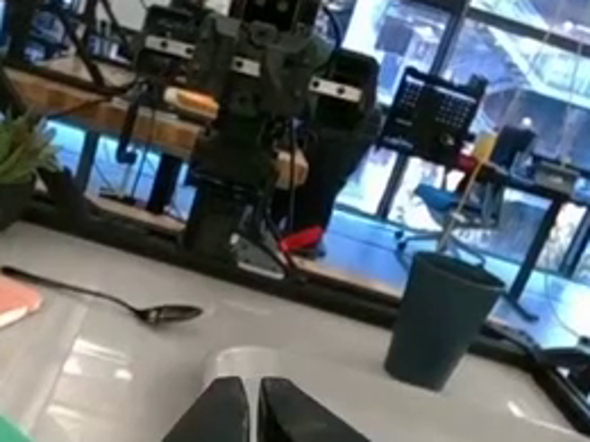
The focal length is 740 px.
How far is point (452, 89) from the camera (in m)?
3.879
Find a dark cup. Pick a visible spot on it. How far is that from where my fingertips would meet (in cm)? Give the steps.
Where the fingertips would meet: pixel (263, 421), depth ~ 10.9 cm
Dark cup: pixel (454, 293), depth ~ 59.8 cm
Ahead = object depth - fingertip depth = 59.8 - 10.9 = 48.9 cm
Right of the fingertips ~ 20.3 cm
Down from the fingertips ~ -2.0 cm
Straight-line distance = sqrt(ahead**2 + right**2 + down**2) = sqrt(48.9**2 + 20.3**2 + (-2.0)**2) = 53.0 cm
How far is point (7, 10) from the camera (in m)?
1.996
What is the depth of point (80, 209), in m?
0.739
